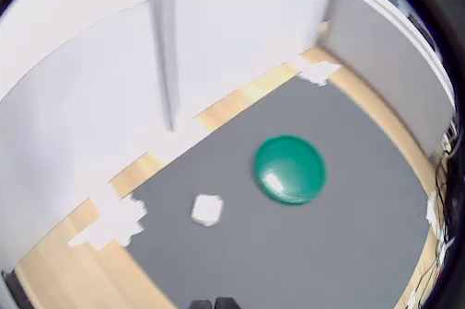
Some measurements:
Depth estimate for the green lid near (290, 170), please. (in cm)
The green lid near (290, 170) sits about 28.1 centimeters away.
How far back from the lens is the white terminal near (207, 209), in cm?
The depth is 25.1 centimeters.
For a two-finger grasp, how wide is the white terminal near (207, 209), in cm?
Around 2.8 centimeters, I'd say.
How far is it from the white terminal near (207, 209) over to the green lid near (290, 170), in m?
My estimate is 0.103 meters.
